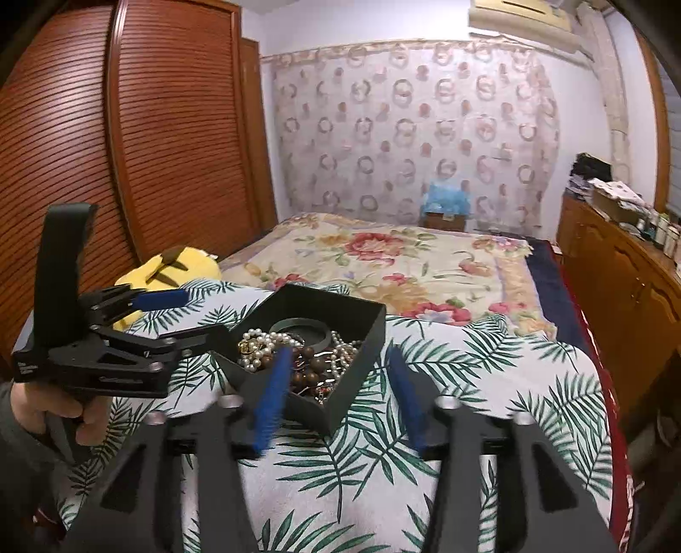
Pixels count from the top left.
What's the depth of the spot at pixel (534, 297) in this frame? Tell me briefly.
Somewhere near 29.8 inches.
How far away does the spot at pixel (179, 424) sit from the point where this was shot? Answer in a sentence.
That's 2.3 inches.
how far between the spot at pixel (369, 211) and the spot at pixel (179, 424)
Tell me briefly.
roughly 85.8 inches
